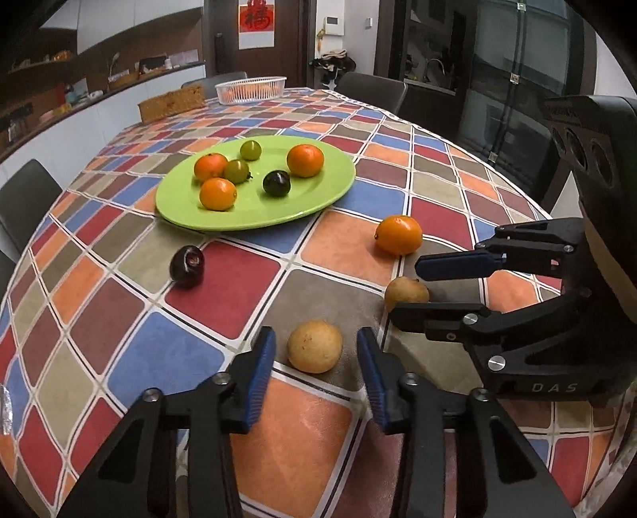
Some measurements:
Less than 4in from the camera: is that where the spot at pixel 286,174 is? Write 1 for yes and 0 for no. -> 0
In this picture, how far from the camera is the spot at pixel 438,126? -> Somewhere near 77.5in.
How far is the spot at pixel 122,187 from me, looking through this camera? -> Roughly 10.9in.
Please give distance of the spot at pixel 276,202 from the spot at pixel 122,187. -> ~11.0in
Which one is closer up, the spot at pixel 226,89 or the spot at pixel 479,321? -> That would be the spot at pixel 479,321.
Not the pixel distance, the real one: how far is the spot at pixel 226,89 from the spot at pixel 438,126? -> Best guess: 88.1in.
